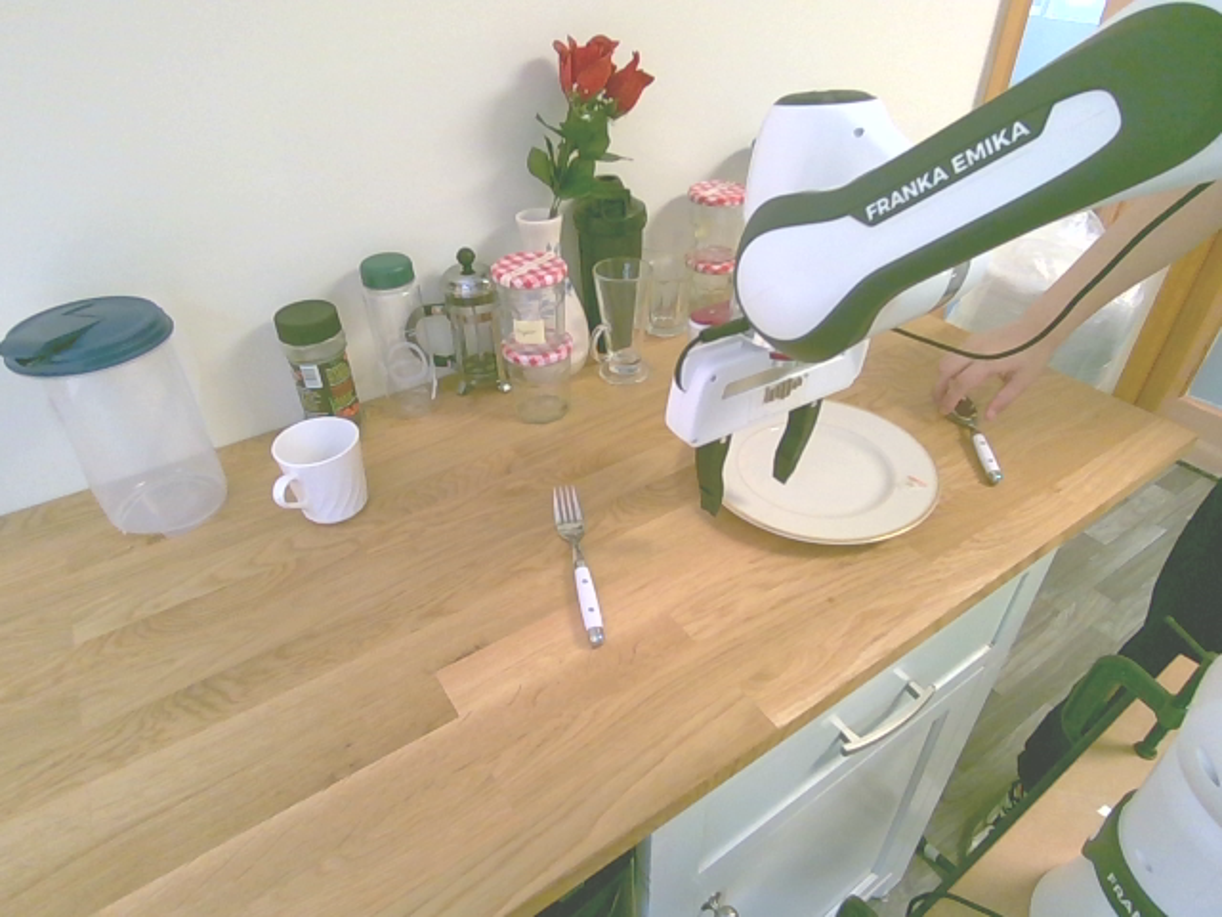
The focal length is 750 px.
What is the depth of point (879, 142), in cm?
47.2
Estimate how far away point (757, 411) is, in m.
0.621
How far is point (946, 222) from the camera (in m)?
0.358
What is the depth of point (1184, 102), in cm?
28.5
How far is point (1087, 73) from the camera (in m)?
0.303
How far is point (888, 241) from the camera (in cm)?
37.9
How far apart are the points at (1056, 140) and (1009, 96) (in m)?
0.029
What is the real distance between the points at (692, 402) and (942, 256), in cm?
23.8
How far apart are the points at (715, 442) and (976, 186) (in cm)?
31.3
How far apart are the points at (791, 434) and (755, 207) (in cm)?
23.6
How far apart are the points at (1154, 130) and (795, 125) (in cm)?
23.3
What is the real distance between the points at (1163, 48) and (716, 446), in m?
0.393
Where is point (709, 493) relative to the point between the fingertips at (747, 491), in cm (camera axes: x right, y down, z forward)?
-4.1, 0.0, -3.5
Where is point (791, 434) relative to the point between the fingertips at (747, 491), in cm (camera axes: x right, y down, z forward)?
3.8, -5.4, -1.7
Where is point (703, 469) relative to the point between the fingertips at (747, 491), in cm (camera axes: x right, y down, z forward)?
-4.8, -2.2, -4.7
